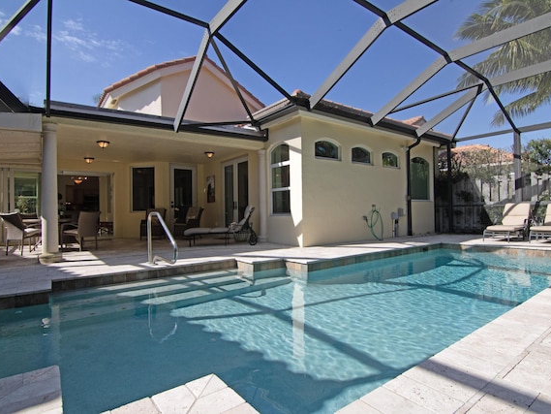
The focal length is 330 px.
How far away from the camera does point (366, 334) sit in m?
3.41

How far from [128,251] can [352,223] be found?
594 centimetres

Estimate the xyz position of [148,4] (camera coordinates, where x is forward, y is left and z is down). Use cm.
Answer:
(524, 197, -315)

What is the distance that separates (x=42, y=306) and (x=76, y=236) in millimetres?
3860

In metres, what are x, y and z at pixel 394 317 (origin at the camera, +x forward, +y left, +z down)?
(3.89, -1.41, 1.31)

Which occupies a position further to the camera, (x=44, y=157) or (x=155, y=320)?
(x=44, y=157)

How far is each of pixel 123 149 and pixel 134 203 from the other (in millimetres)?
2985

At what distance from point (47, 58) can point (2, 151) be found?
430 centimetres

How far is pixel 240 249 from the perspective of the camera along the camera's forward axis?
815 cm

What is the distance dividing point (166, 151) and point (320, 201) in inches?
195

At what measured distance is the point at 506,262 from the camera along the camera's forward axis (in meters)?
7.00

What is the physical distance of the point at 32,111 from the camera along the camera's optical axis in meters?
6.23

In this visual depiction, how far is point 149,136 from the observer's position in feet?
25.5

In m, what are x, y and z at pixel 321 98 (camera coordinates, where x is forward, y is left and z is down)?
(7.27, -1.01, -2.38)

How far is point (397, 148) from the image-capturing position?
10802 millimetres

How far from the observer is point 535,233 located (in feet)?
30.4

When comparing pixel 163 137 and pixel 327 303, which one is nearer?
pixel 327 303

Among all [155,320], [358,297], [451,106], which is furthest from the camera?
[451,106]

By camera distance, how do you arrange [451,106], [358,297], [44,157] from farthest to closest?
[451,106], [44,157], [358,297]

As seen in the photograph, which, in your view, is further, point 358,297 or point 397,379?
point 358,297

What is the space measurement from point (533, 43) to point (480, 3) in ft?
5.21

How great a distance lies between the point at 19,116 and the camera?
236 inches

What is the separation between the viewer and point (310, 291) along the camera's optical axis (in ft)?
16.9
